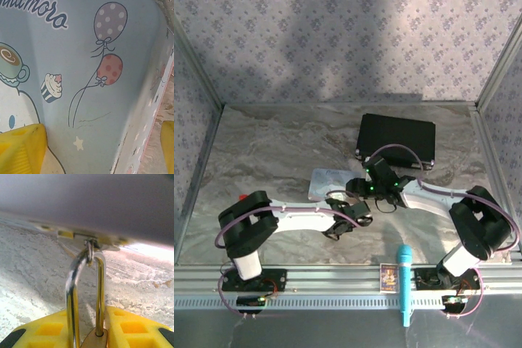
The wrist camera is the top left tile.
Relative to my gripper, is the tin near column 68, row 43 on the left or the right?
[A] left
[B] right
A
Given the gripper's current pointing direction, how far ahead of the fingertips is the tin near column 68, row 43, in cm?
1.6 centimetres
